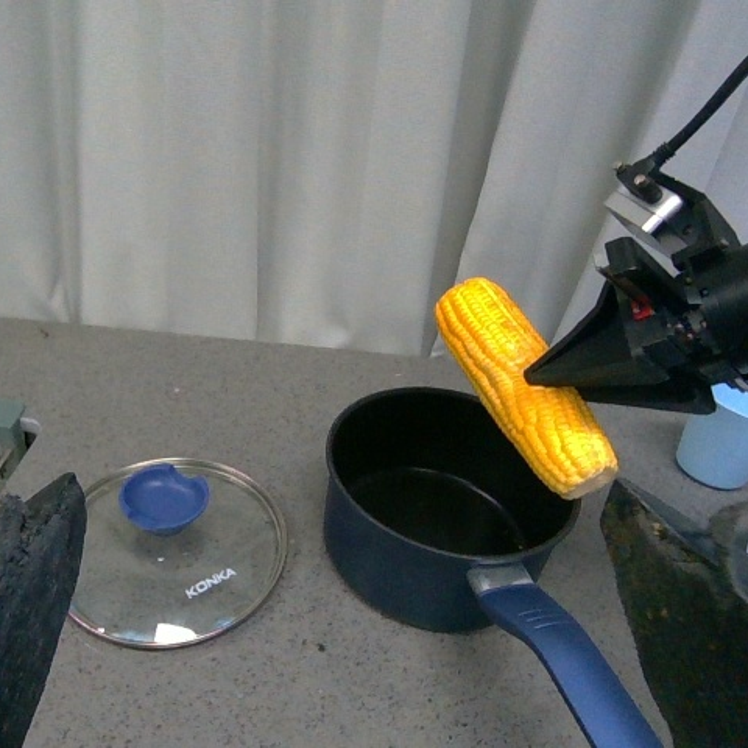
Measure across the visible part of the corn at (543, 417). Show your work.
Physical span ≈ 13.7 cm
Opposite edges: (456, 287), (592, 490)
Span in pixels = √((592 − 456)² + (490 − 287)²) = 244 px
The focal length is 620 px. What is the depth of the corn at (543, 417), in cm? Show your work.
Distance = focal length × physical span ÷ span in pixels = 620 × 13.7 ÷ 244 = 34.8 cm
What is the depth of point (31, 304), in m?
0.714
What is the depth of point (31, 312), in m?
0.722
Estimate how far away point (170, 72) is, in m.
0.558
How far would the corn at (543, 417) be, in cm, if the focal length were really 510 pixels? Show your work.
Distance = focal length × physical span ÷ span in pixels = 510 × 13.7 ÷ 244 = 28.6 cm
